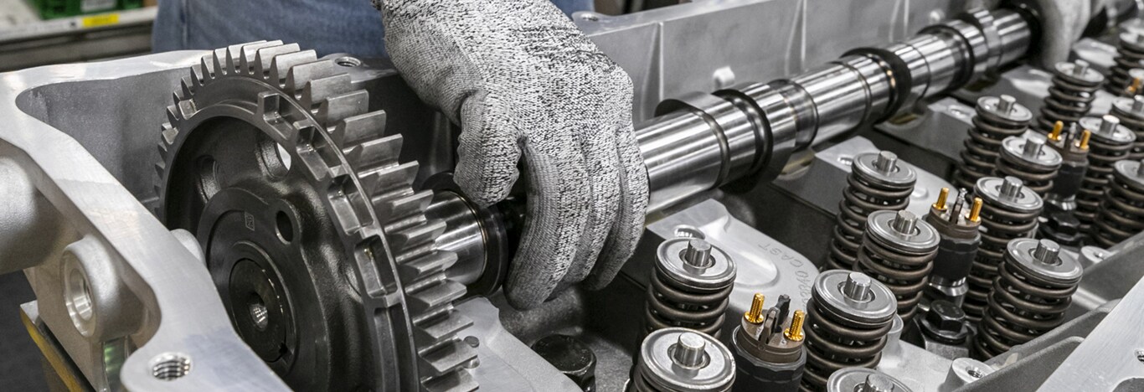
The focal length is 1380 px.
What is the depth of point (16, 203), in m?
0.814
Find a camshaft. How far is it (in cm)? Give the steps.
Pixel: (771, 124)
Opposite edges: (441, 247), (1028, 23)
Size in the image = sqrt((1028 - 441)^2 + (247 - 23)^2) = 628 px
Real size: about 55.0 cm
Distance from the camera = focal length * real size / size in the image = 1380 * 55.0 / 628 = 120.9 cm
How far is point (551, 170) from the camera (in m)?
0.946
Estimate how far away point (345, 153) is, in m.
0.819
